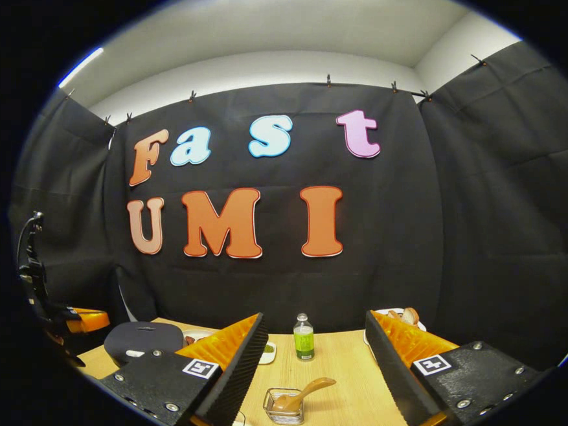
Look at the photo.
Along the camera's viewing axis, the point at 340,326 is 74.8 cm out.
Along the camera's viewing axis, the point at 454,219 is 66.1 cm out.
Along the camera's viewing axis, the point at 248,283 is 80.7 cm out.
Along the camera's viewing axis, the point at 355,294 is 75.7 cm out.
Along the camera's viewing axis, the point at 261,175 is 83.7 cm out.
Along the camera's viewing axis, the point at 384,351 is 8.1 cm out.
